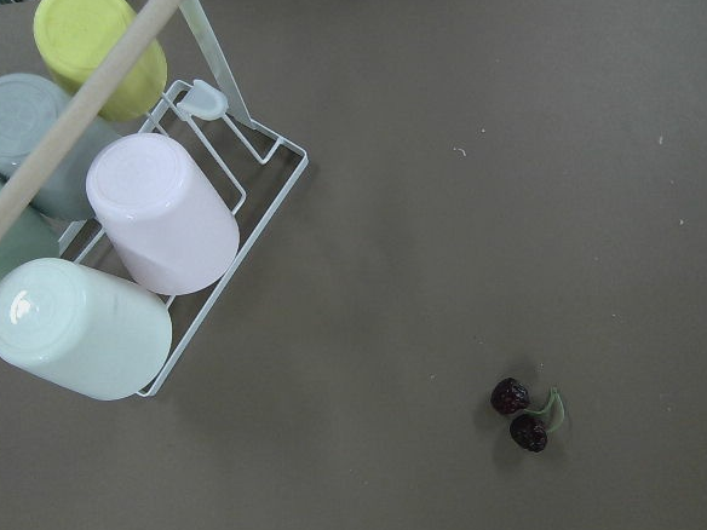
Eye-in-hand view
[request] Looking at this photo, what's the depth of the surface at (149, 96)? Give it in centimetres. Number only.
[reply] 38.7
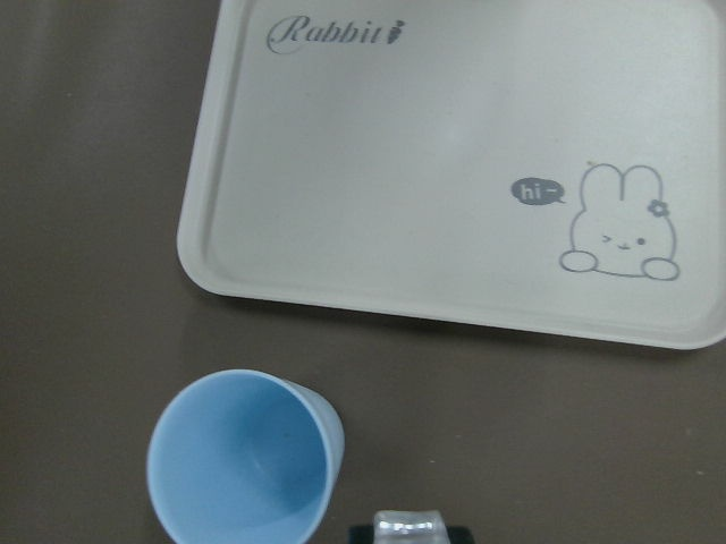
[request] Looking at this photo, what's the depth of the surface at (699, 268)? Give it in centimetres. Number only.
[reply] 27.4
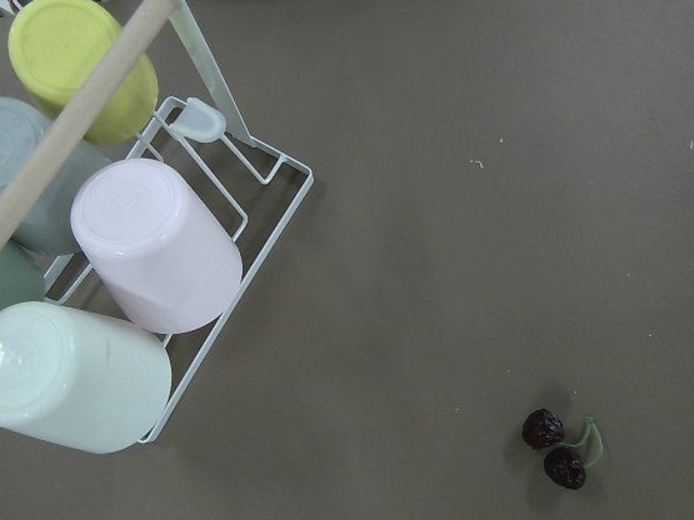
[request] Looking at this photo, what's the depth of the surface at (398, 20)? Give it in centimetres. Number only.
[reply] 47.9
